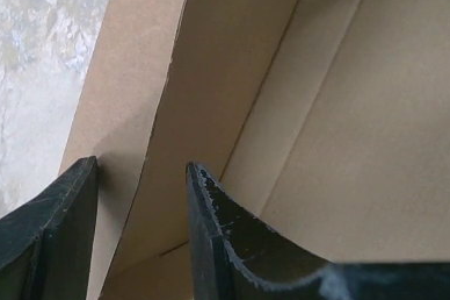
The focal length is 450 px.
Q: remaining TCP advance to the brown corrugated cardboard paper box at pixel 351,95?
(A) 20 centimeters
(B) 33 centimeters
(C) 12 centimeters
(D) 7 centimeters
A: (D) 7 centimeters
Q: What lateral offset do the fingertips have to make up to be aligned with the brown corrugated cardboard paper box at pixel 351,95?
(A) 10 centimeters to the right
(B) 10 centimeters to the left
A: (A) 10 centimeters to the right
